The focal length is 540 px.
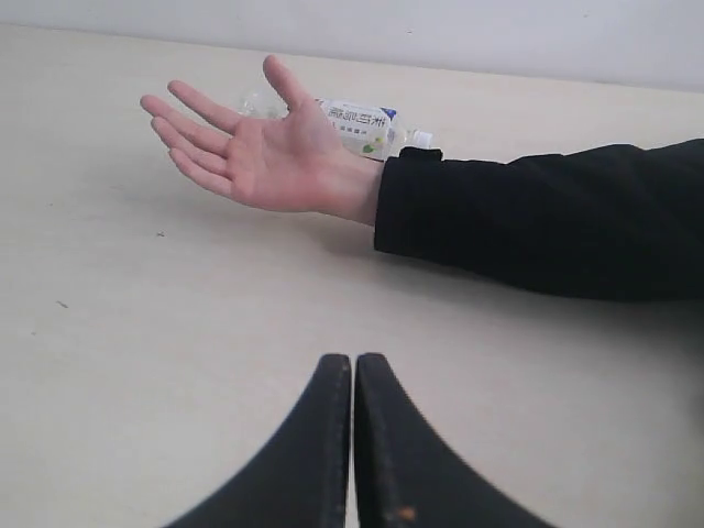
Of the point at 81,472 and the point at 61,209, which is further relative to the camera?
the point at 61,209

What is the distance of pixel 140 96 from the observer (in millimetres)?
717

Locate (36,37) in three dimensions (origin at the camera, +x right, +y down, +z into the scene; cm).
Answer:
(-48.7, -31.9, 84.9)

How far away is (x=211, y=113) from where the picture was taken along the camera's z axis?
45.7 cm

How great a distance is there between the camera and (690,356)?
0.417m

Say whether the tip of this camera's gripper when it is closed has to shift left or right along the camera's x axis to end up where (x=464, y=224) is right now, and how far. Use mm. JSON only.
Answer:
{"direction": "right", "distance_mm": 83}

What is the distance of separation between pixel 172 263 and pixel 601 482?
0.385 metres

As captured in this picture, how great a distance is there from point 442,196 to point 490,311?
0.114 meters

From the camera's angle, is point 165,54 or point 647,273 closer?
point 647,273

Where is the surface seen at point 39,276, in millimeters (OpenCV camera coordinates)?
(-282, 30, 497)

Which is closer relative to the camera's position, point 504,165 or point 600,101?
point 504,165

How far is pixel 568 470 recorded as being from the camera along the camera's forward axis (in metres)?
0.361

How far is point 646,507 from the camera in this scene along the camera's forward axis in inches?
13.47

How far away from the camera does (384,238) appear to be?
0.423m

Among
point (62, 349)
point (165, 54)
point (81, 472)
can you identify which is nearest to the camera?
point (81, 472)

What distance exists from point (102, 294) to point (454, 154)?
384mm

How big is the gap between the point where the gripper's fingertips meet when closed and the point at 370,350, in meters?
0.313

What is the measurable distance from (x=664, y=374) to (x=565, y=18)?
1.482ft

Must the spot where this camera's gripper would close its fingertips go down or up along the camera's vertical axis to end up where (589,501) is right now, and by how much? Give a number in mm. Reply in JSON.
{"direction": "down", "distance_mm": 129}

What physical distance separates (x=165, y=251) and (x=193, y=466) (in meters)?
0.215

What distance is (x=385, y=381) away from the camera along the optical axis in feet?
0.337

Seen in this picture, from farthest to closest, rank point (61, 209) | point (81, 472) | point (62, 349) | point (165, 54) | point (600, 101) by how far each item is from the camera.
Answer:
point (165, 54) → point (600, 101) → point (61, 209) → point (62, 349) → point (81, 472)

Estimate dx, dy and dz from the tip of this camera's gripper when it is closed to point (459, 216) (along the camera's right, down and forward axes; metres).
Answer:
(0.079, -0.054, 0.281)

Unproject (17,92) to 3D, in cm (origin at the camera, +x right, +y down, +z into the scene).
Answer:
(-44.5, -20.1, 73.0)

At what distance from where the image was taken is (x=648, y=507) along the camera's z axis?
34.2 cm

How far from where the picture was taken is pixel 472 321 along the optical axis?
44.5 centimetres

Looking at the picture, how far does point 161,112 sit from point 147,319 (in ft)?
0.574
